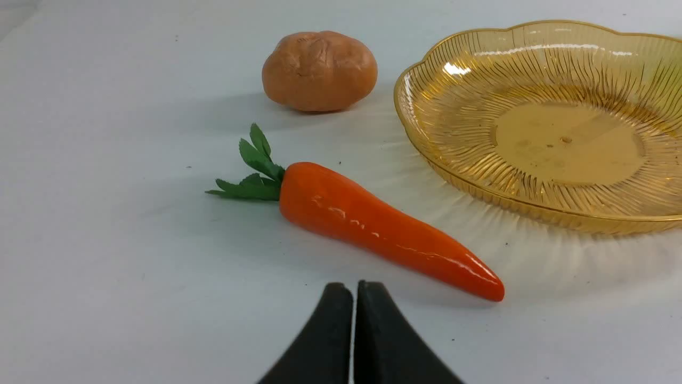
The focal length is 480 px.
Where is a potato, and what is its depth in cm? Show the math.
Pixel: (321, 64)
Endpoints: (262, 71), (377, 71)
Apparent span = 377 - 262 = 115 px
Actual span: about 9.2 cm
Depth = focal length * actual span / apparent span = 480 * 9.2 / 115 = 38.4 cm
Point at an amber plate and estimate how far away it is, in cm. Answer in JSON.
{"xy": [538, 103], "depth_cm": 39.4}
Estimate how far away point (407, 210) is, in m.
0.319
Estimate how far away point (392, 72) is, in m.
0.452
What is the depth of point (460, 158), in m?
0.346
